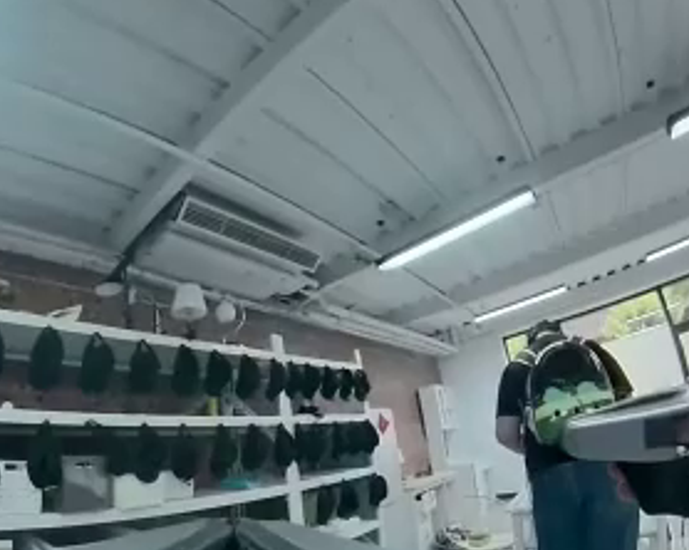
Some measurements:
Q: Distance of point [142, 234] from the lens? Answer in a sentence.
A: I'd say 2.37 metres.
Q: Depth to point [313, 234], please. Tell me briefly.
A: 3.14 metres, roughly.
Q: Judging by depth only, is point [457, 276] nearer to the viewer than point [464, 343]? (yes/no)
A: Yes
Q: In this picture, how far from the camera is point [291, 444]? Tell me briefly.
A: Somewhere near 2.10 metres.
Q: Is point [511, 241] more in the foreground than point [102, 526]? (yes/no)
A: No
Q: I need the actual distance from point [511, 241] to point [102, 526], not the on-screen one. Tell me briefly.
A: About 4.17 metres, straight-line.
